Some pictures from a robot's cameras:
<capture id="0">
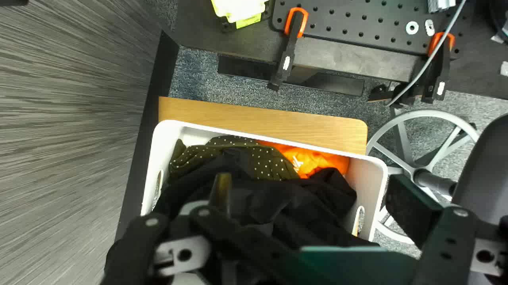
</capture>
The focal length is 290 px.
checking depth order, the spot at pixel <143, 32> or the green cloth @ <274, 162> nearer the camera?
The green cloth @ <274, 162>.

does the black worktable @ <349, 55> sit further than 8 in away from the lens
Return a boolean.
True

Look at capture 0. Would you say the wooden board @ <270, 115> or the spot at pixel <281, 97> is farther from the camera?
The spot at pixel <281, 97>.

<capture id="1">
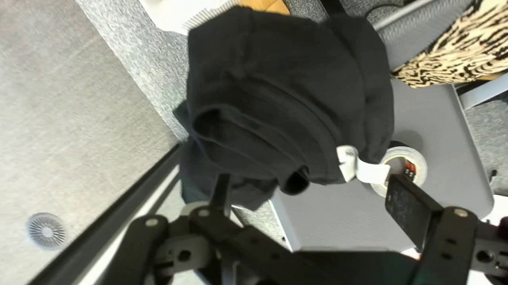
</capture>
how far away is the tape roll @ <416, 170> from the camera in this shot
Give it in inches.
Around 24.3 in.

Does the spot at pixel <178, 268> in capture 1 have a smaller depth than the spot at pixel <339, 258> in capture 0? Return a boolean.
False

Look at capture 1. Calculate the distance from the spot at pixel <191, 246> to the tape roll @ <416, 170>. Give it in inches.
Around 24.6 in.

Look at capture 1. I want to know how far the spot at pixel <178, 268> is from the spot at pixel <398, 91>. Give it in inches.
Around 24.5 in.

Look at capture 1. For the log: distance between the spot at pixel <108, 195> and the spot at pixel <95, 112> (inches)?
Around 17.0 in.

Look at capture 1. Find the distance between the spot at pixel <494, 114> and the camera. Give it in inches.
Around 56.5 in.

